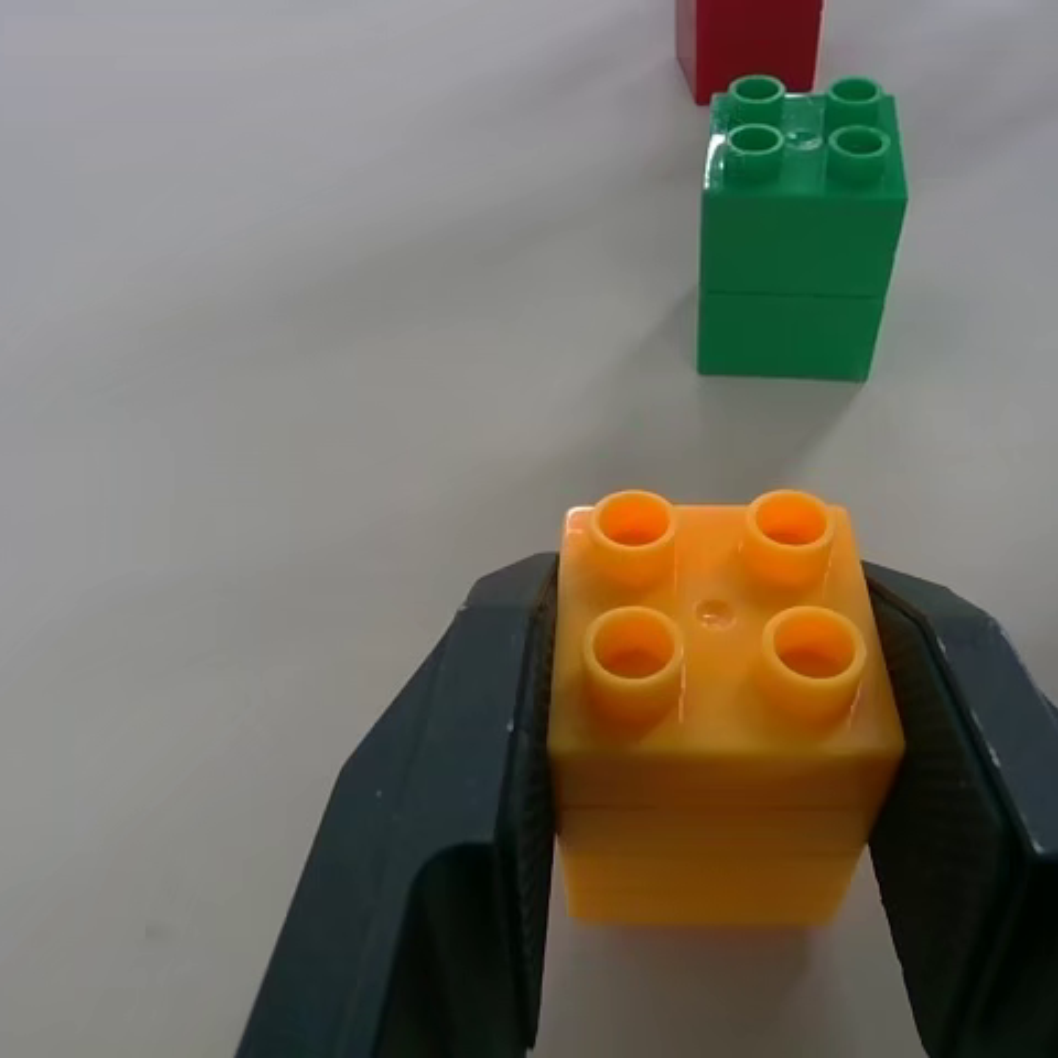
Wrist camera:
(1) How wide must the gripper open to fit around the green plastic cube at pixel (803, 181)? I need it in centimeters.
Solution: 3.1 centimeters
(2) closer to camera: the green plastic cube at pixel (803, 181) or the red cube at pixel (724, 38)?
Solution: The green plastic cube
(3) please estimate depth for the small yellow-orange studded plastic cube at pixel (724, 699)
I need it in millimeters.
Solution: 76 millimeters
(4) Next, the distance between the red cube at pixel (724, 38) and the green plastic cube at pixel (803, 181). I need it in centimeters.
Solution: 9.7 centimeters
